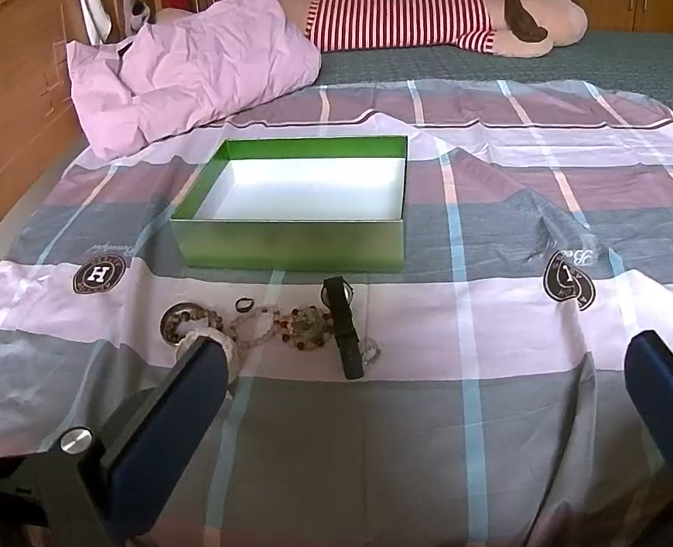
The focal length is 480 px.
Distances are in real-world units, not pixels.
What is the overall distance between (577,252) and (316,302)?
12.05 inches

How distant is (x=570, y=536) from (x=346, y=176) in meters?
0.545

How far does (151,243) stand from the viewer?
60.9 cm

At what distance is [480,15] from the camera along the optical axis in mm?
1124

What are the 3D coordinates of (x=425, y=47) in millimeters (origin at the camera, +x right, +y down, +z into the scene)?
(232, -624, 1199)

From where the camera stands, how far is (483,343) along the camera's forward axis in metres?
0.446

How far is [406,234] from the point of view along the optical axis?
588mm

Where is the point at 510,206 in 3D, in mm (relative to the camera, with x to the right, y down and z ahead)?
(230, -87, 597)

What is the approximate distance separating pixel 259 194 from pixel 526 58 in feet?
2.780

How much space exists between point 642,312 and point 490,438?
21.8 centimetres

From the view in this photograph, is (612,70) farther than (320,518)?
Yes

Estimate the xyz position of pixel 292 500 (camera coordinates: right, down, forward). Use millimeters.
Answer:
(-43, 184, 355)

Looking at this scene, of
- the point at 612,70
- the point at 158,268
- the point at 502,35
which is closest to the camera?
the point at 158,268

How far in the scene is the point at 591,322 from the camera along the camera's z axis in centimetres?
43.0

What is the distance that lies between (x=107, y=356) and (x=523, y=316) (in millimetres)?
442

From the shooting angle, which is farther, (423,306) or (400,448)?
(423,306)

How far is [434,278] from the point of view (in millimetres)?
523

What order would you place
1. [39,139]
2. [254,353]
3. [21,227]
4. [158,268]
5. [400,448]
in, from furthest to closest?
[39,139] → [21,227] → [158,268] → [254,353] → [400,448]

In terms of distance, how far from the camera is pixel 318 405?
0.422 meters

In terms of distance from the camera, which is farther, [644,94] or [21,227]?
[644,94]

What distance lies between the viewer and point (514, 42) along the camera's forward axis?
1.076 metres

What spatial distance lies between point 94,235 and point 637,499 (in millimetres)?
733

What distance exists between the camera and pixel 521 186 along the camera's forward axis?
59.9 cm
